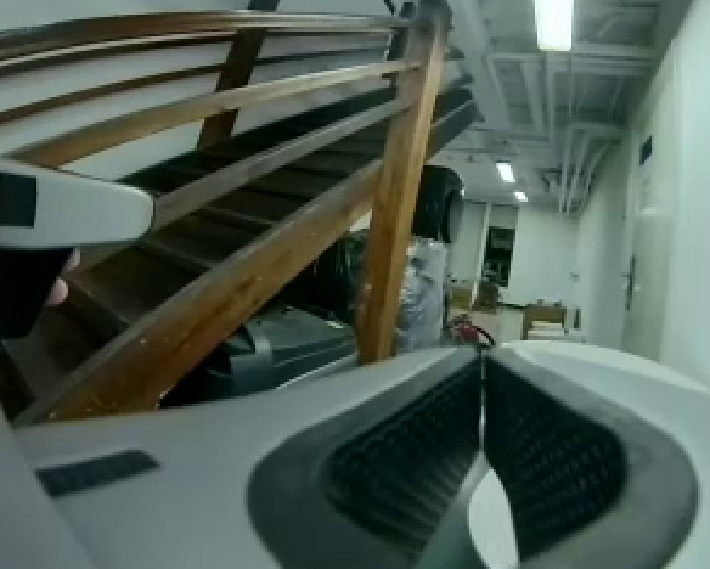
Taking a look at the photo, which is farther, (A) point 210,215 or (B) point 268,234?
(A) point 210,215

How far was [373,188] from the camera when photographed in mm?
1610

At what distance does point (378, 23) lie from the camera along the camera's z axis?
1.122 m

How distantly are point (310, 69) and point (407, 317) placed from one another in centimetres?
212.6

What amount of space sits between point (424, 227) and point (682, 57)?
2.156 m

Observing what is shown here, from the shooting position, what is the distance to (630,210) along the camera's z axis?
1.809m

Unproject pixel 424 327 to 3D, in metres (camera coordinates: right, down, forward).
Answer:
(0.385, 0.251, 2.147)

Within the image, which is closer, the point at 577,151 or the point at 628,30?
the point at 628,30

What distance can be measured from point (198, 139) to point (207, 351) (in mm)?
1696

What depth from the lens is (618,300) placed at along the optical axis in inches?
82.16

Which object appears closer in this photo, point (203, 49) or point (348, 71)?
point (348, 71)

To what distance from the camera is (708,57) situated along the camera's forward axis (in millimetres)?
638

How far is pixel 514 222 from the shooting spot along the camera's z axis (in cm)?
490.5

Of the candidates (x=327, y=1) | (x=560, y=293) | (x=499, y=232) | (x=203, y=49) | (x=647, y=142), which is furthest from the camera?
(x=499, y=232)

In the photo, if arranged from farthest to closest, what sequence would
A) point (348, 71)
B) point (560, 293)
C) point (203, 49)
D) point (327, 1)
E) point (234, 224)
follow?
point (560, 293) > point (327, 1) > point (203, 49) > point (234, 224) > point (348, 71)

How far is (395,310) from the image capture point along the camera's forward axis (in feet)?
5.699

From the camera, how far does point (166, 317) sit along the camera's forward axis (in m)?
0.932

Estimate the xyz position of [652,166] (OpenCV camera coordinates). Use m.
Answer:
(1.480, -0.521, 1.369)

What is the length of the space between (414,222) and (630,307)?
5.599 ft

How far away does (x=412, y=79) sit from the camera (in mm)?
1518

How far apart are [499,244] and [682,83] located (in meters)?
4.382

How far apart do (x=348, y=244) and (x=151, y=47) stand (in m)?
1.548

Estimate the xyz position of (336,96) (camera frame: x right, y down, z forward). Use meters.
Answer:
(-0.246, -1.688, 3.147)
